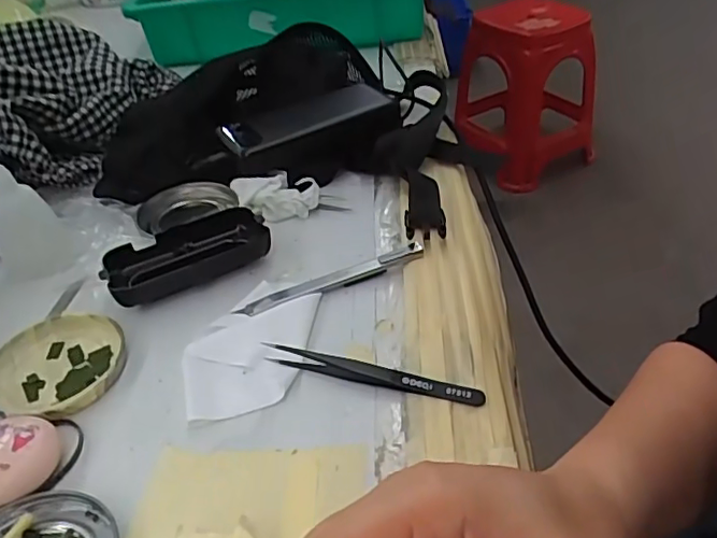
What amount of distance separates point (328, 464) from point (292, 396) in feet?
0.169

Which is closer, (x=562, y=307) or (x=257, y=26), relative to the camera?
(x=257, y=26)

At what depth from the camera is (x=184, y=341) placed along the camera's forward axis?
1.263 feet

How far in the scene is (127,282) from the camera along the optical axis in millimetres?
425

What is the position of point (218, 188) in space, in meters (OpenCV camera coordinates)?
(-0.117, -0.067, 0.517)

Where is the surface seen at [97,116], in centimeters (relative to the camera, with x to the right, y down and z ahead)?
(-23.6, -13.8, 56.7)

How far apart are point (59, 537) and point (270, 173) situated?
295 millimetres

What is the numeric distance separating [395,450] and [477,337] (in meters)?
0.093

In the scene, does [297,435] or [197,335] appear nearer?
[297,435]

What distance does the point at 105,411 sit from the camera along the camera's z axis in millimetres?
356

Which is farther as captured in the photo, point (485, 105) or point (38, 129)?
point (485, 105)

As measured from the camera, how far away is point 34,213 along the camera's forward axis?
439mm

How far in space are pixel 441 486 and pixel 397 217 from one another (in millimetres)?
312

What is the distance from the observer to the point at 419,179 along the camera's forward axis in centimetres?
46.2

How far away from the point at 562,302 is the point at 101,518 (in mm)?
1328

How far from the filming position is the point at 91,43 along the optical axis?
25.08 inches

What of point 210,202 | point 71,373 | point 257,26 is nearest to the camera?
point 71,373

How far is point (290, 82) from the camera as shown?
0.575m

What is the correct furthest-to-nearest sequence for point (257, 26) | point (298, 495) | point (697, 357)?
point (257, 26) > point (697, 357) > point (298, 495)

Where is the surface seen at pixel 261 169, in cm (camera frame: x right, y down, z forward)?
(-7.8, -8.1, 50.1)

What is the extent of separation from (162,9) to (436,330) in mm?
564

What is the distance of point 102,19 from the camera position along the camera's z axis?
1.020 metres

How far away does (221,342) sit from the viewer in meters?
0.381
